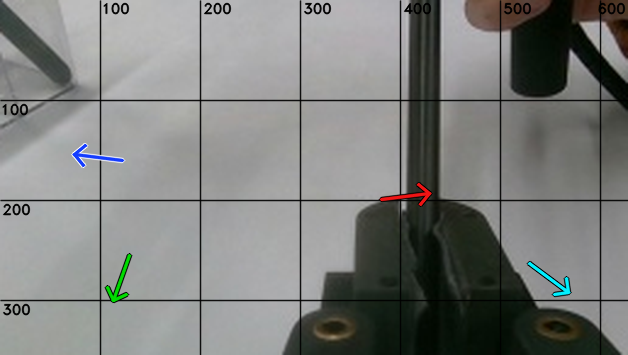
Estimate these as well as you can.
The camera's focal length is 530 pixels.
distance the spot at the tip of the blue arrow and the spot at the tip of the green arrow approx. 9.5 cm
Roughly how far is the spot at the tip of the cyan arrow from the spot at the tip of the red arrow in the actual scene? approx. 14.2 cm
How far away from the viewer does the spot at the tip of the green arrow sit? approx. 19.2 cm
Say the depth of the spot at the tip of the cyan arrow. approx. 20.7 cm
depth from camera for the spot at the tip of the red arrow approx. 10.0 cm
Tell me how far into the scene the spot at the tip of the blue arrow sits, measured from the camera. approx. 25.9 cm
